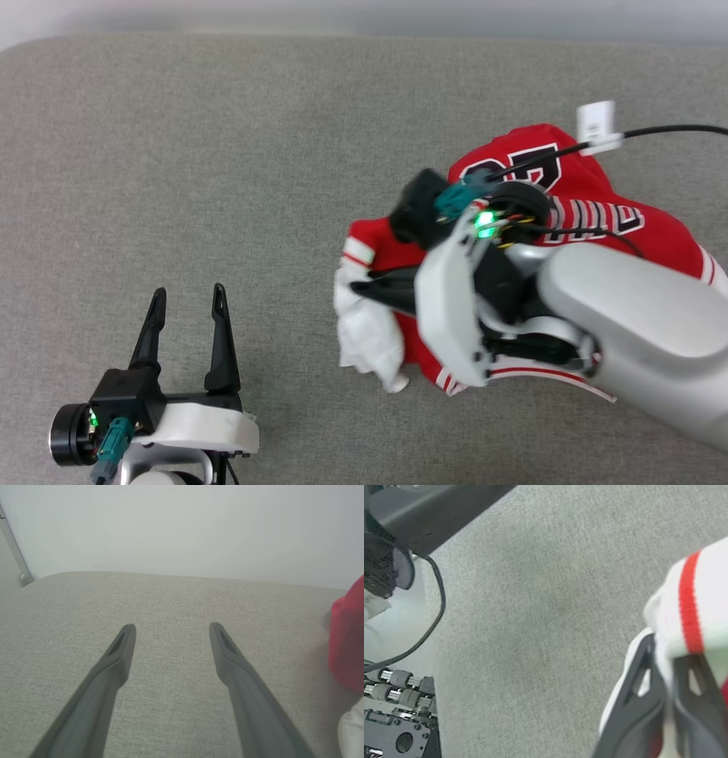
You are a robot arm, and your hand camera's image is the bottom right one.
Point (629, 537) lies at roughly twenty-six centimetres from the camera.
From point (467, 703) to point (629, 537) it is sixteen centimetres.
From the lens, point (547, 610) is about twenty-seven centimetres away.
